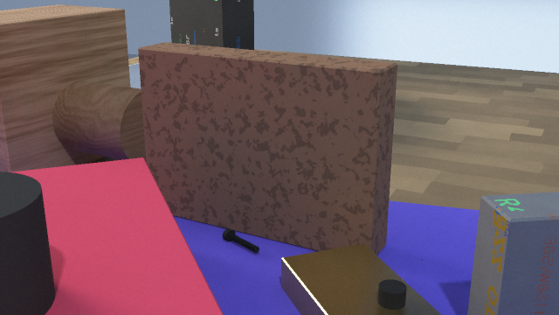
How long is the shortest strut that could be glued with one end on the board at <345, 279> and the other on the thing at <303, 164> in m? 0.007 metres
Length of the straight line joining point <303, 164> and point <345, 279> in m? 0.060 metres
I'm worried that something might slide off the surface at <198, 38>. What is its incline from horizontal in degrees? 90°
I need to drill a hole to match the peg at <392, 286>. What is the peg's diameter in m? 0.010 metres
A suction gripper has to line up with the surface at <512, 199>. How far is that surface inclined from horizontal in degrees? 0°
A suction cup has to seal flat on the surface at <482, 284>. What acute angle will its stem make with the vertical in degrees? 90°
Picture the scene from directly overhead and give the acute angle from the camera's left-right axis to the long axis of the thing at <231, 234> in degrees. 48°
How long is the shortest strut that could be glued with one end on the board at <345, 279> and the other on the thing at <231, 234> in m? 0.029 metres
